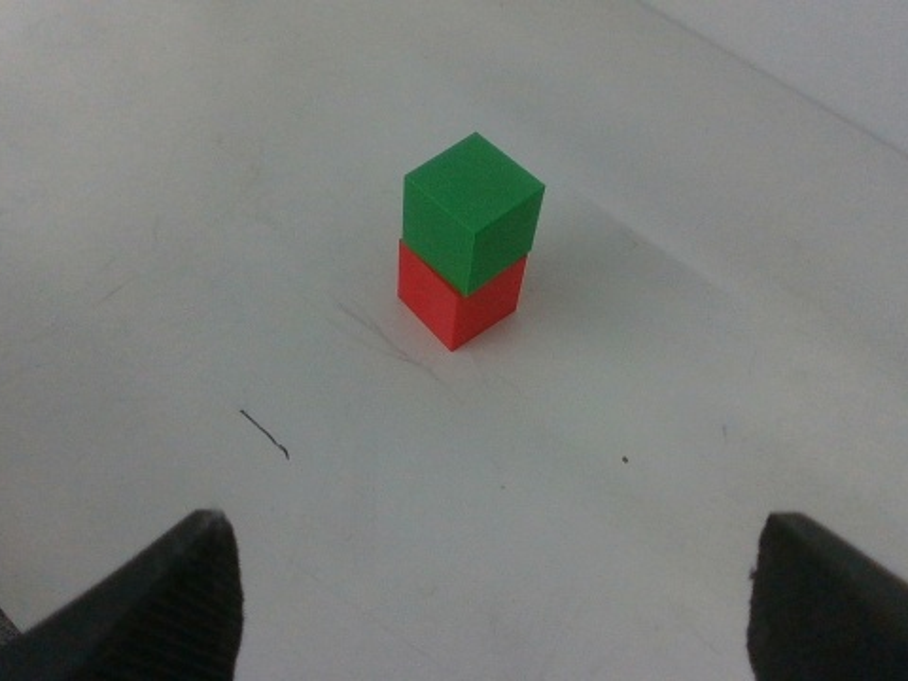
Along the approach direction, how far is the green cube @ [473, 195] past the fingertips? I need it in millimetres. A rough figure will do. 308
